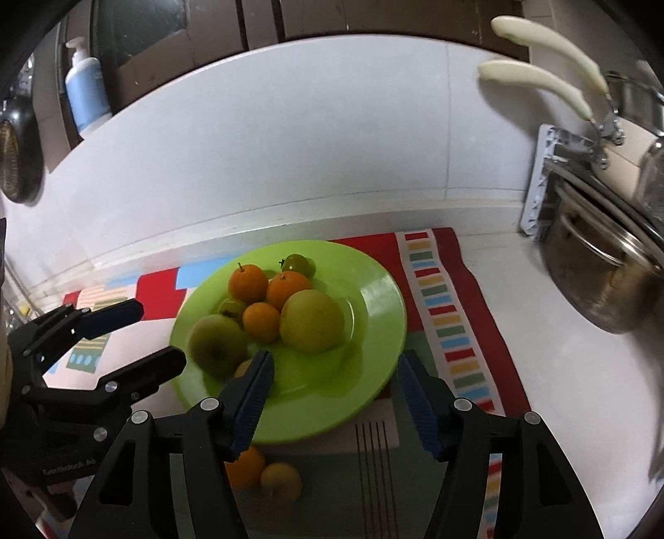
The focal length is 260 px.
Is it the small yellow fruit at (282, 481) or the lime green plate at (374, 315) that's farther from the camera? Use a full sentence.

Between the small yellow fruit at (282, 481) and the lime green plate at (374, 315), the object deeper in the scene is the lime green plate.

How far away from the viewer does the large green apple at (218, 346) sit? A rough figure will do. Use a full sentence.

Measured from the camera, the large green apple at (218, 346) is 17 centimetres away.

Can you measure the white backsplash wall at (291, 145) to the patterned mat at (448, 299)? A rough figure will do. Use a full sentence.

The direct distance between the white backsplash wall at (291, 145) and the patterned mat at (448, 299) works out to 23 centimetres.

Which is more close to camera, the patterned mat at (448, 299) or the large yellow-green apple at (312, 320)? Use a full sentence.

Of the large yellow-green apple at (312, 320) and the patterned mat at (448, 299), the one nearer the lens is the large yellow-green apple.

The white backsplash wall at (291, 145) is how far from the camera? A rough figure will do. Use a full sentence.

The camera is separated from the white backsplash wall at (291, 145) by 24 centimetres.

